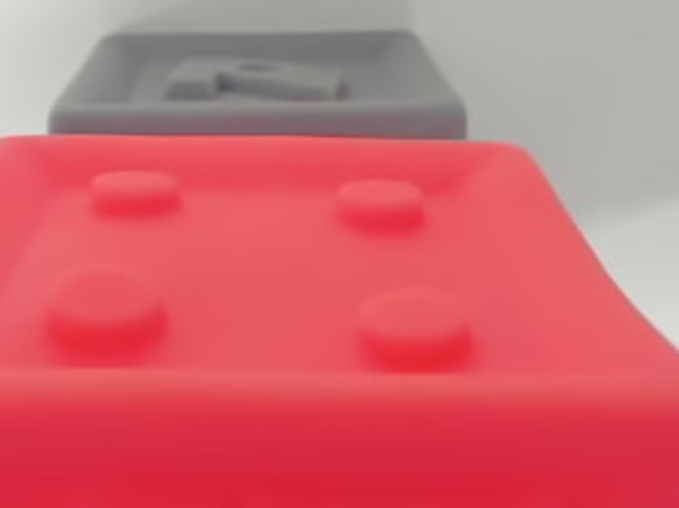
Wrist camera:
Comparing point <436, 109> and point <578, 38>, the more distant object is point <578, 38>.
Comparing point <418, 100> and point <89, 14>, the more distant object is point <89, 14>.
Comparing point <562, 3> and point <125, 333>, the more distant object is point <562, 3>.
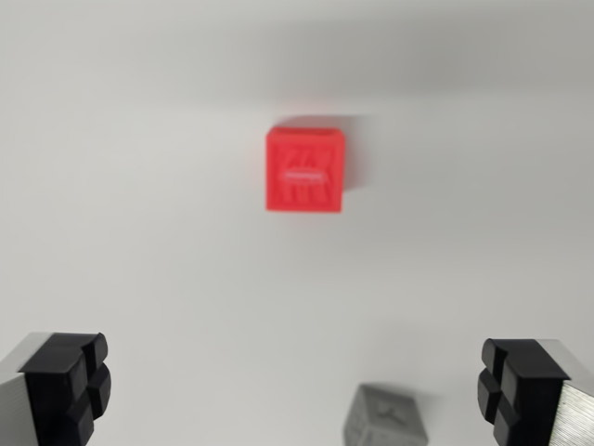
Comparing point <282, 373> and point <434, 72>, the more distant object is point <282, 373>.
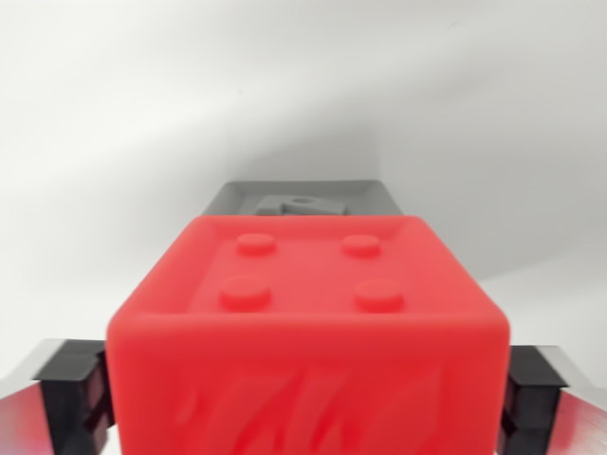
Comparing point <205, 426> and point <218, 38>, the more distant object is point <218, 38>.
